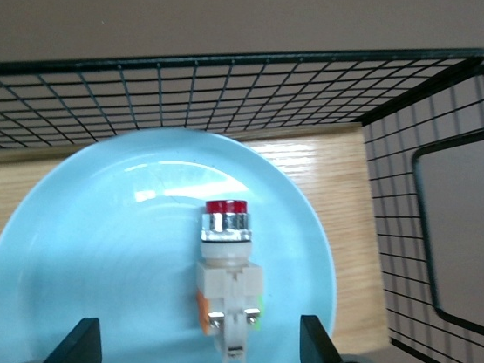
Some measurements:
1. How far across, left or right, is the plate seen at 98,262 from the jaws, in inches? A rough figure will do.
3 to the left
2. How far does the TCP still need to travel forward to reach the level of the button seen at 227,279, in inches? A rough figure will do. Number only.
1
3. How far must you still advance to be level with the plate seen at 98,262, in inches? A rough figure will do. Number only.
2
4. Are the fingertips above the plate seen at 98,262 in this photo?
no
